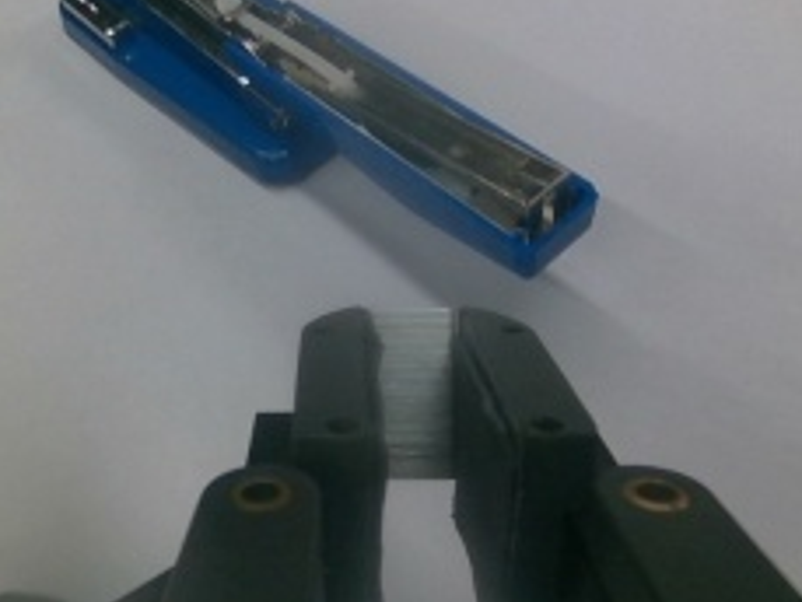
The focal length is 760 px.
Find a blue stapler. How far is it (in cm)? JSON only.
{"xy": [267, 82], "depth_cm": 21.3}
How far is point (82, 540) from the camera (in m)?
0.180
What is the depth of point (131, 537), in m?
0.179
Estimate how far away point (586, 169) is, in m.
0.214
